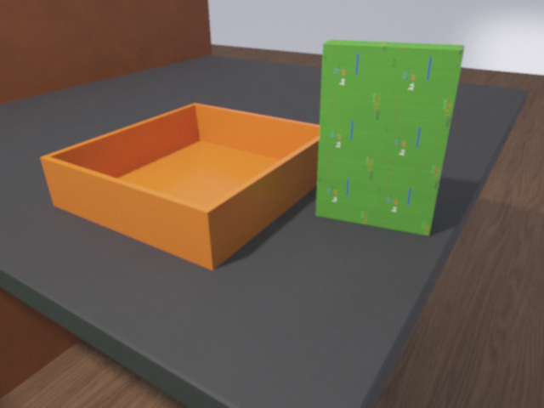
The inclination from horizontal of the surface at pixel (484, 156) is 0 degrees.
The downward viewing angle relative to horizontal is 28 degrees.
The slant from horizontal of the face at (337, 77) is 90 degrees.
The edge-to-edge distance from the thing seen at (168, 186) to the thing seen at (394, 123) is 2.9 cm.
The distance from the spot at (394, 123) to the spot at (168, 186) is 27.2 cm.
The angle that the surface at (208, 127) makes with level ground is 90 degrees.
